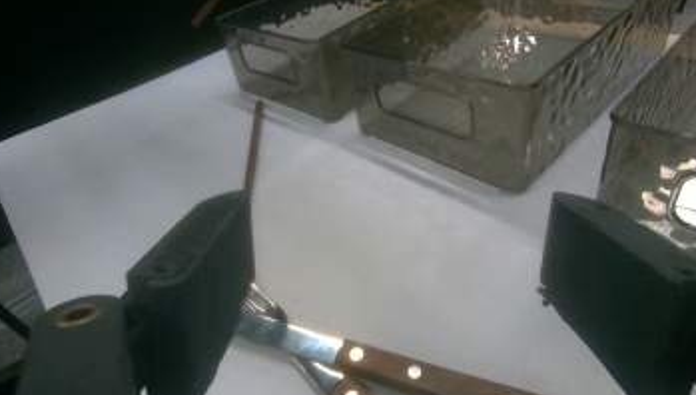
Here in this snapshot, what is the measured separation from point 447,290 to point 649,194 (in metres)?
0.106

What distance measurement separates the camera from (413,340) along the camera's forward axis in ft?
0.696

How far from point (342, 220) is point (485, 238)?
0.301 feet

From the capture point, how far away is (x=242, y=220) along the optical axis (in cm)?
9.1

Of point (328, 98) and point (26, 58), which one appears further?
point (26, 58)

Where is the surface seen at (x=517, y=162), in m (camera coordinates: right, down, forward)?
(0.103, -0.021, 0.259)

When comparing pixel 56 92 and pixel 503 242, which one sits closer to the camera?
pixel 503 242

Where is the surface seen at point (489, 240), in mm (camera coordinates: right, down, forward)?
(83, 25, 252)

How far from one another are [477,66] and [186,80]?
337 mm

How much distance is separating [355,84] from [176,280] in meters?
0.285

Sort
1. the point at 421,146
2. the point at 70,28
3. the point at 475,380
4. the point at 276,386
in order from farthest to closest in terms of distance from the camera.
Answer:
the point at 70,28
the point at 421,146
the point at 276,386
the point at 475,380

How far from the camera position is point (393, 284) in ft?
0.788

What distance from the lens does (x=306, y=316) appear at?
0.770ft

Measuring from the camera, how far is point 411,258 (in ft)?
0.826

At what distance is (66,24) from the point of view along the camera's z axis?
972 millimetres

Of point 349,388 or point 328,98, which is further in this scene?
point 328,98

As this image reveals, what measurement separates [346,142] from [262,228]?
10.7cm

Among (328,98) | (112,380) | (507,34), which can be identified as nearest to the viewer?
(112,380)

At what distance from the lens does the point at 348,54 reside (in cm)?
31.6

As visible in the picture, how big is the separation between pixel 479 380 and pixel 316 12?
0.454m

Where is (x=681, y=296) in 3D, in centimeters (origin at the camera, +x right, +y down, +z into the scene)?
(5.0, 1.5, 6.3)

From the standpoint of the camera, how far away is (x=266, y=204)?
31.4 cm

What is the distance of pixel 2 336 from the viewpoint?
1.210m
